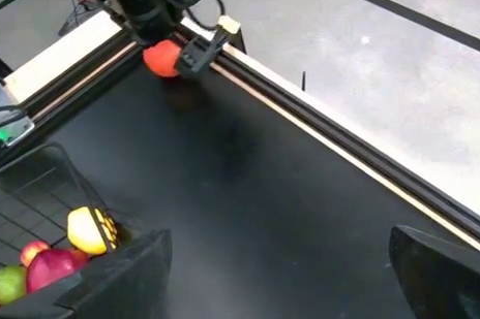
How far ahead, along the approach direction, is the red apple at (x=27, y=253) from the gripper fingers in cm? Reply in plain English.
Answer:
Measured along the approach axis, the fingertips are short of the red apple at (x=27, y=253) by 26.8cm.
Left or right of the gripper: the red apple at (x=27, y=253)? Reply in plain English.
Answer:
The red apple at (x=27, y=253) lies to the gripper's left.
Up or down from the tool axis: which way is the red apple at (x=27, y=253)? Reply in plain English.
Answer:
To aim directly at the red apple at (x=27, y=253), the end effector must shift, in its own frame, down.
